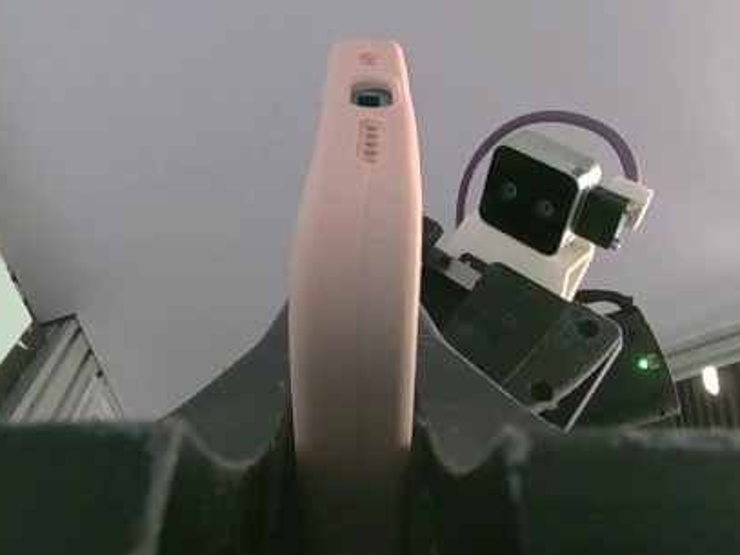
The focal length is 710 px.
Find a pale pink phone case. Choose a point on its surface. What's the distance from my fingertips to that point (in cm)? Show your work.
Where the fingertips would meet: pixel (353, 294), depth ≈ 14.9 cm
Pale pink phone case: pixel (359, 232), depth ≈ 7.5 cm
Forward = object depth − fingertip depth = 7.5 − 14.9 = -7.4 cm
Right of the fingertips ≈ 0.1 cm
Down from the fingertips ≈ -1.5 cm
Distance = √(forward² + right² + down²) = √((-7.4)² + 0.1² + (-1.5)²) = 7.6 cm
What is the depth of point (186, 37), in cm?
72.0
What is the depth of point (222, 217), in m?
0.786
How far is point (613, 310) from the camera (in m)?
0.370
